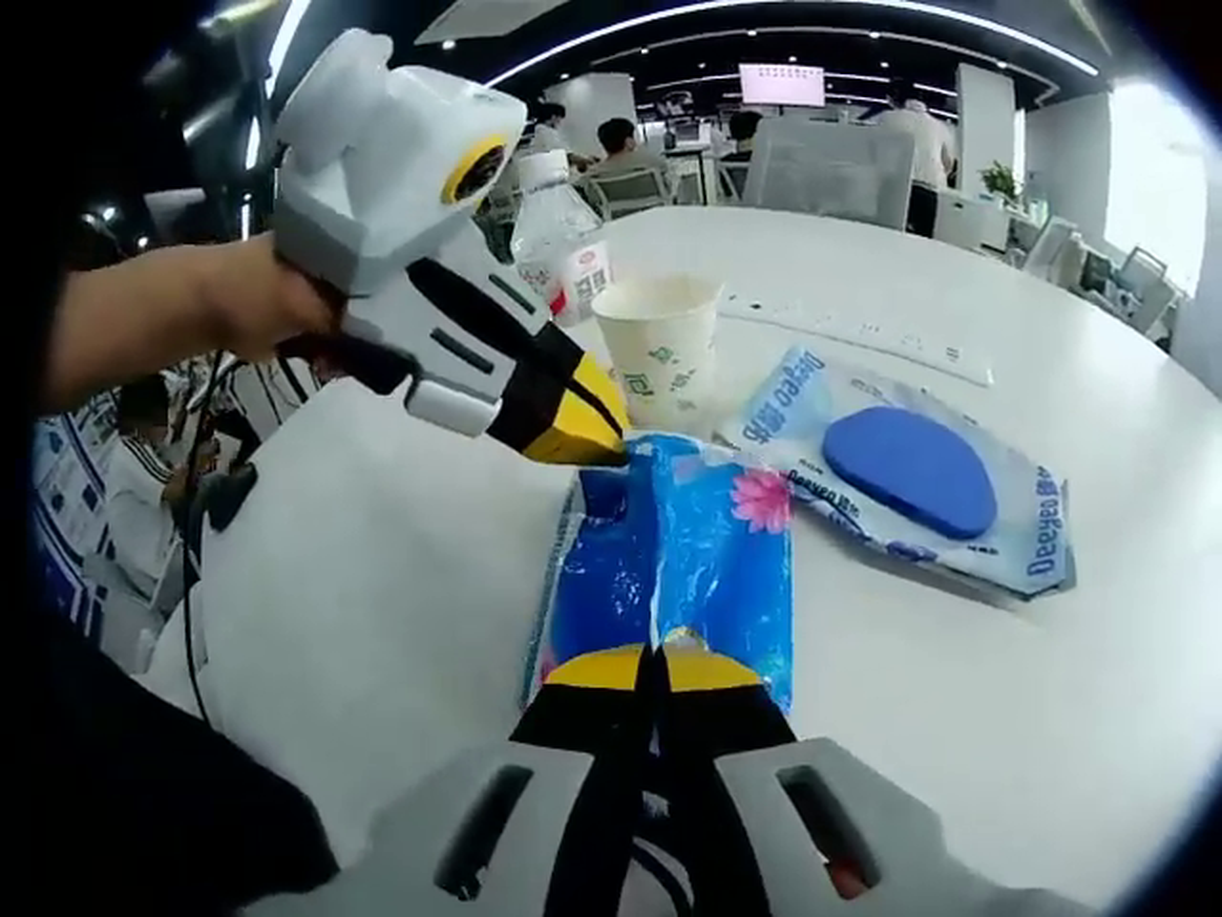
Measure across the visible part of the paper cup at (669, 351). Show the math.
Physical size ≈ 6.2 cm
Edge pixels: (608, 347), (713, 355)
Size in the image = √((713 - 608)² + (355 - 347)²) = 105 px
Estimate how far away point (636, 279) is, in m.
0.249
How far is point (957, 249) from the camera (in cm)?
56.2
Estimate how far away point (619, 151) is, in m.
2.002
